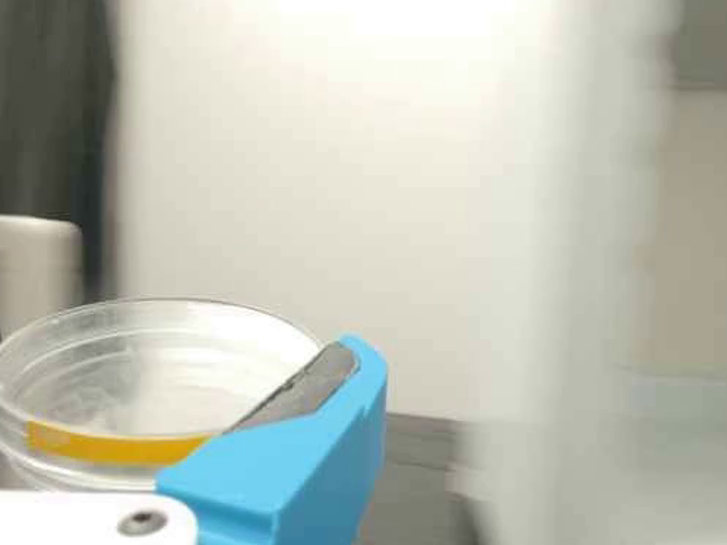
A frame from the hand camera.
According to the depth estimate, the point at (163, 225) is 109.2cm from the camera.
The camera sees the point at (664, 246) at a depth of 54.5cm.
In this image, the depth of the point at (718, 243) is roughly 53.5cm.
